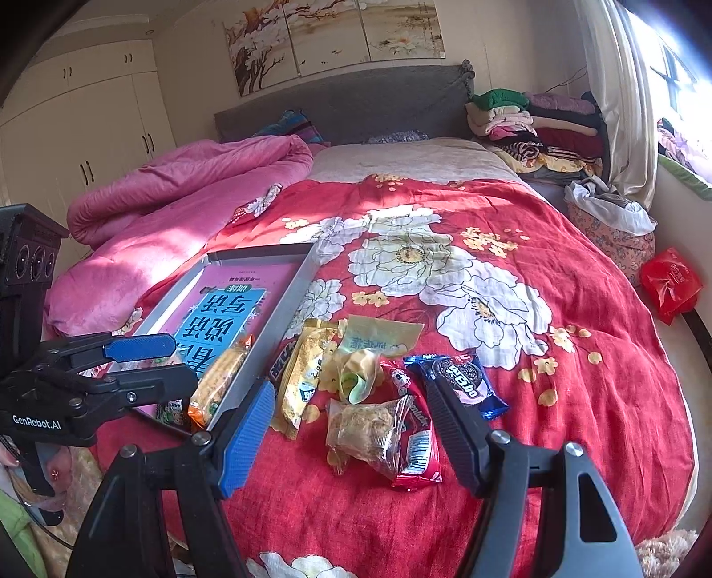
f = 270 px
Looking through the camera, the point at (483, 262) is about 30.6 cm away.
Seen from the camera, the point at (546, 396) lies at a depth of 17.3 cm.
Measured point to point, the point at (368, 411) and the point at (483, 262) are 23.2 cm apart.
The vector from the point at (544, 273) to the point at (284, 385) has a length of 32.2 cm.
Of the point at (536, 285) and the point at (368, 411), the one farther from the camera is the point at (536, 285).
